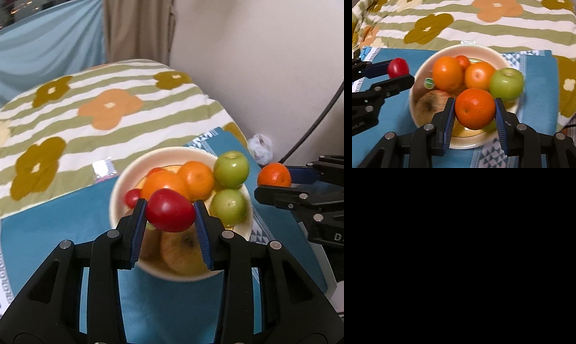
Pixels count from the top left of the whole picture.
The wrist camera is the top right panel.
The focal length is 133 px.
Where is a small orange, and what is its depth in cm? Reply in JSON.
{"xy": [474, 108], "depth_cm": 9.9}
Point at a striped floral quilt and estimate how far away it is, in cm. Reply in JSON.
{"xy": [473, 18], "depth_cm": 64.2}
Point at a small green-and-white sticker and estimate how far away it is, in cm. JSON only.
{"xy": [428, 83], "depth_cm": 22.8}
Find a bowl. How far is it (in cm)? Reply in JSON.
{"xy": [501, 59], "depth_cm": 24.2}
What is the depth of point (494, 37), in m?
0.571
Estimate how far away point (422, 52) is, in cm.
33.5
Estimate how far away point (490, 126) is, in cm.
18.0
